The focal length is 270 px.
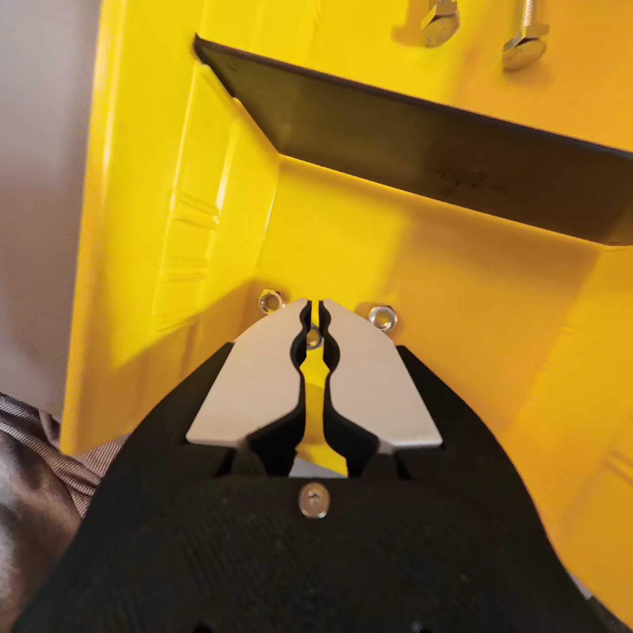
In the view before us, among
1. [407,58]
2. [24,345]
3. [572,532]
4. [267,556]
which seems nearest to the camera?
[267,556]

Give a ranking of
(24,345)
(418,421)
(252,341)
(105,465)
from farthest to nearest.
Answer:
(105,465)
(24,345)
(252,341)
(418,421)

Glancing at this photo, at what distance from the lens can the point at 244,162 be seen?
0.408 ft

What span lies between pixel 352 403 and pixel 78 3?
273 millimetres

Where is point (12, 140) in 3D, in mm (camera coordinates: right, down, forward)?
(-204, -118, 179)

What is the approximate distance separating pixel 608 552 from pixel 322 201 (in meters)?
0.20

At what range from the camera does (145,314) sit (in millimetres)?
98

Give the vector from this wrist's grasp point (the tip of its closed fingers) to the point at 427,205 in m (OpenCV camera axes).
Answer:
(0.063, -0.055, 0.004)

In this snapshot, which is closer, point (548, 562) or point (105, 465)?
point (548, 562)

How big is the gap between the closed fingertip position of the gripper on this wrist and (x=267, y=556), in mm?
112

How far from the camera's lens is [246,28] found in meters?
0.10

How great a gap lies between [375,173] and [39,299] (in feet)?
0.82

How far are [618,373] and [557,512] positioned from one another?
0.07 metres

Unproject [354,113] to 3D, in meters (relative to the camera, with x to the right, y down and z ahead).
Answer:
(0.013, -0.068, 0.089)

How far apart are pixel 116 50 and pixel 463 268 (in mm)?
164

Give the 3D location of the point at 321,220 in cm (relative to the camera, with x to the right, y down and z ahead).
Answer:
(0.3, -5.7, 15.9)

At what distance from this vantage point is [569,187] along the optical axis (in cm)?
9.4

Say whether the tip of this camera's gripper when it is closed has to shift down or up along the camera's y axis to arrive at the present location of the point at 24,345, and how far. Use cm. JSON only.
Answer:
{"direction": "down", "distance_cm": 2.9}

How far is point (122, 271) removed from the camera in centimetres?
8.4

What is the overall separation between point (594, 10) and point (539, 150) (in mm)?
128

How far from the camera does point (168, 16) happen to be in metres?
0.07

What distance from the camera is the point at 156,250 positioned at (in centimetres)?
9.4

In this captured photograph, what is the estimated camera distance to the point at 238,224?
0.14 meters

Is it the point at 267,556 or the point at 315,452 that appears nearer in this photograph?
the point at 267,556

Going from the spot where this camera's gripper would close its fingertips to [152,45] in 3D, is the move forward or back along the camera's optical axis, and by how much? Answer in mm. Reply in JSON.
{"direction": "back", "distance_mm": 75}

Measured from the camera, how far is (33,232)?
0.618 feet

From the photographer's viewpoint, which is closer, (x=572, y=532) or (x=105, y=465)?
(x=572, y=532)
